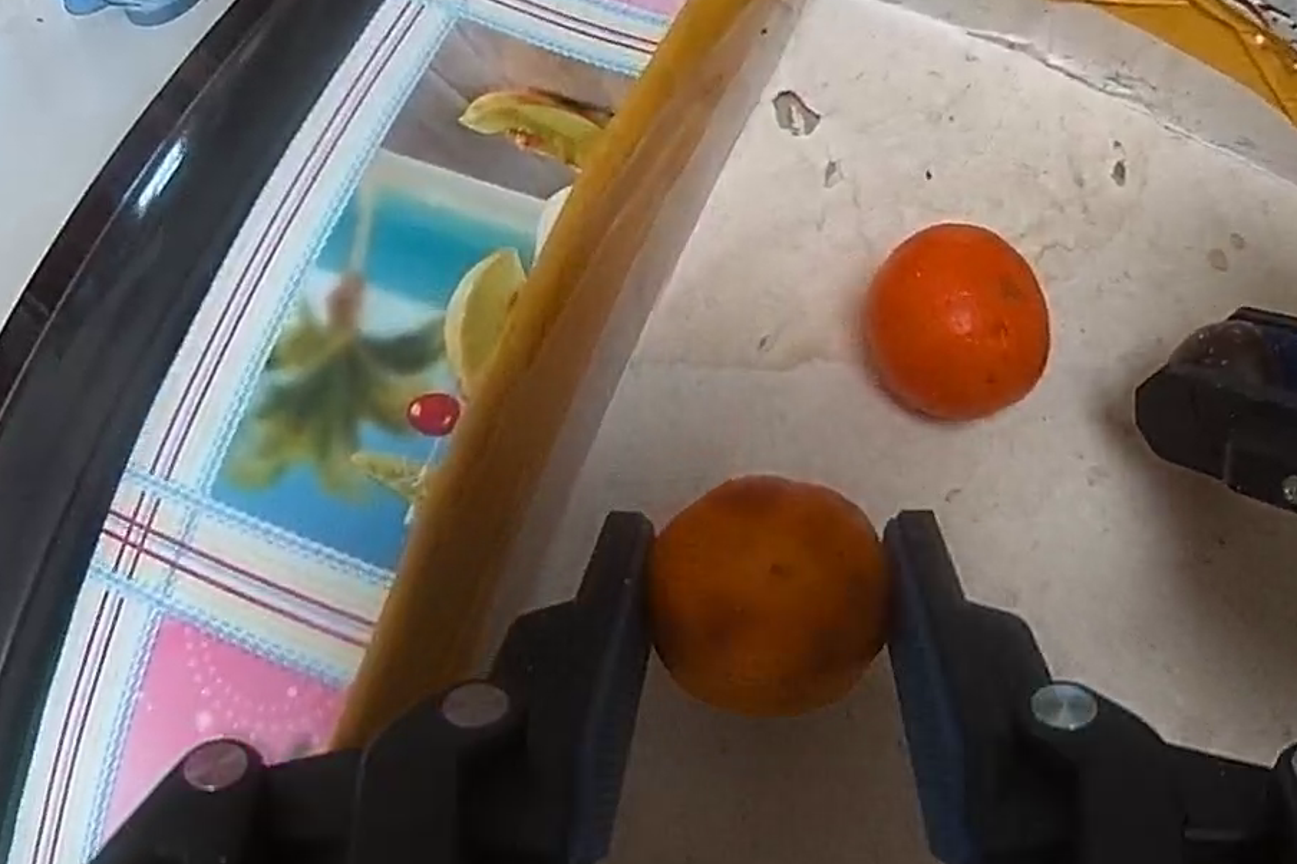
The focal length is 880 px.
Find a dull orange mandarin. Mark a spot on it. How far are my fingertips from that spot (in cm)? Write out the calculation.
Where the fingertips would meet: at (762, 540), depth ≈ 13.1 cm
Dull orange mandarin: at (957, 315), depth ≈ 14.7 cm
Ahead = object depth - fingertip depth = 14.7 - 13.1 = 1.6 cm
Right of the fingertips ≈ 3.3 cm
Down from the fingertips ≈ -3.4 cm
Distance = √(ahead² + right² + down²) = √(1.6² + 3.3² + (-3.4)²) = 5.0 cm
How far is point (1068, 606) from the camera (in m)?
0.15
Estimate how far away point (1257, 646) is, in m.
0.15
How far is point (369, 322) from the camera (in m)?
0.15
